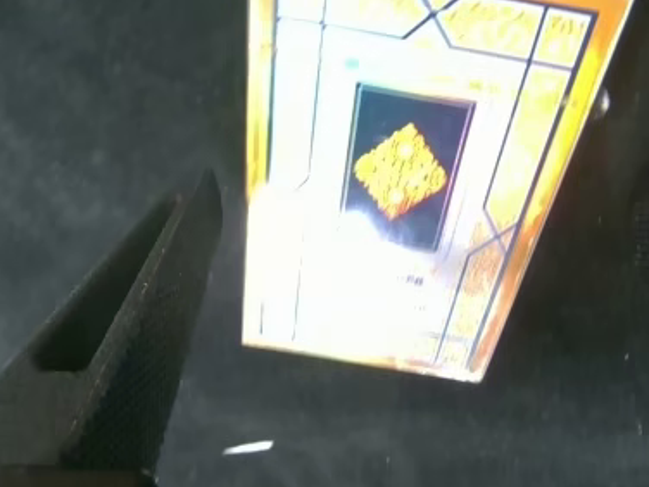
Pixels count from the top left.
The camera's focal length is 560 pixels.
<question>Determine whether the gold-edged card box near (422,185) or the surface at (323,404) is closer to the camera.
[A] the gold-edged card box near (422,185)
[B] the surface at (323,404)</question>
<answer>[A]</answer>
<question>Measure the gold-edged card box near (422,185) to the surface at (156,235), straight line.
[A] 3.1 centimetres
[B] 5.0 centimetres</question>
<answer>[B]</answer>
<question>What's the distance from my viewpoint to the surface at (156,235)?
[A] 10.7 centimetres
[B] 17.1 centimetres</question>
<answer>[A]</answer>
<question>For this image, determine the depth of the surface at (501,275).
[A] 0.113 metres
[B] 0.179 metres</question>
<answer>[A]</answer>
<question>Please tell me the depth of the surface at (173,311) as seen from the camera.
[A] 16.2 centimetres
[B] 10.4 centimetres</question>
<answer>[B]</answer>
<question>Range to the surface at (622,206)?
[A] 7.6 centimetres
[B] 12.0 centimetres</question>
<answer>[B]</answer>
